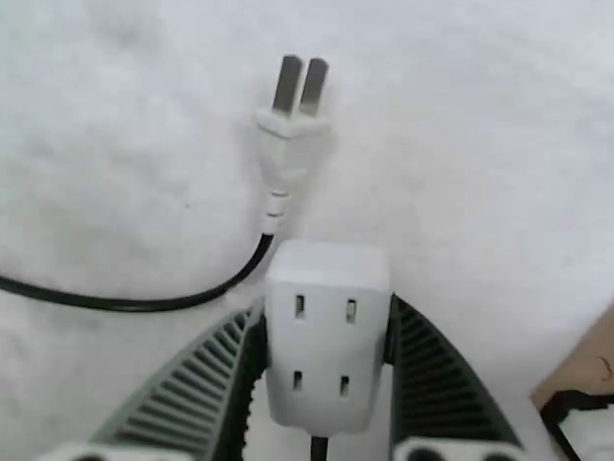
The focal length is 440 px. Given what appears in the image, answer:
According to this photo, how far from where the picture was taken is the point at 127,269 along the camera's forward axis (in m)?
0.169

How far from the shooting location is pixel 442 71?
136mm

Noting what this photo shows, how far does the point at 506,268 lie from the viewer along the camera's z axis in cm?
16.0

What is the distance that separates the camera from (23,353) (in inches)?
7.40

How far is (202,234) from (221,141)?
0.035 metres

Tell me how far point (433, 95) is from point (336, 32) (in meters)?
0.036

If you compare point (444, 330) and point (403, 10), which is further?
point (444, 330)

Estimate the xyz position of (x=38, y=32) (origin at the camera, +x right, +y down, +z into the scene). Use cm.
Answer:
(-8.2, -6.1, 13.7)

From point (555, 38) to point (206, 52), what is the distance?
0.103 m

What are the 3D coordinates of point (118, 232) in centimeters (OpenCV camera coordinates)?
(-6.8, 0.1, 16.3)

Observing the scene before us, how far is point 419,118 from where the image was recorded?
142 millimetres

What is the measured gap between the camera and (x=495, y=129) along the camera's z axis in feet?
0.467

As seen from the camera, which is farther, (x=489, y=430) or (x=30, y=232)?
(x=30, y=232)

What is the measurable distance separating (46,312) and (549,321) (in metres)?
0.195

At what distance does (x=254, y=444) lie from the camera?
0.654 feet

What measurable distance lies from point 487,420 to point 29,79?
0.160 meters

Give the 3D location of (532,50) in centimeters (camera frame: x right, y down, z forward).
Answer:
(6.7, -5.3, 13.3)

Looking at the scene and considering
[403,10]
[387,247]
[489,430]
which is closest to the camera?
[489,430]

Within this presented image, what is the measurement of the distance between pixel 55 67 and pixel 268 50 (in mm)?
68

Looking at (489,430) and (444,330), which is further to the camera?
(444,330)

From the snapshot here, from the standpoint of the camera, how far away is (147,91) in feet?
0.467

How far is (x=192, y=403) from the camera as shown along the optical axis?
3.52 inches

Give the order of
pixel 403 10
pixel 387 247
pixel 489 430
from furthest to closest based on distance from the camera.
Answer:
pixel 387 247 → pixel 403 10 → pixel 489 430
